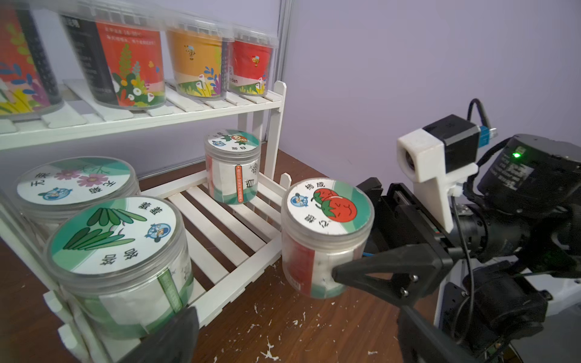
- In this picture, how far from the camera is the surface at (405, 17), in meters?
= 0.502
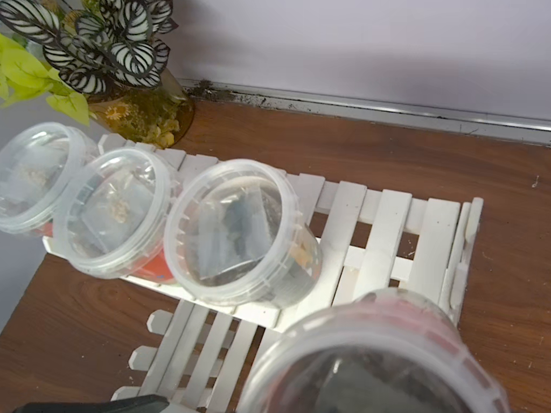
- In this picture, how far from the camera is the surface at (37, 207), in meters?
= 0.241
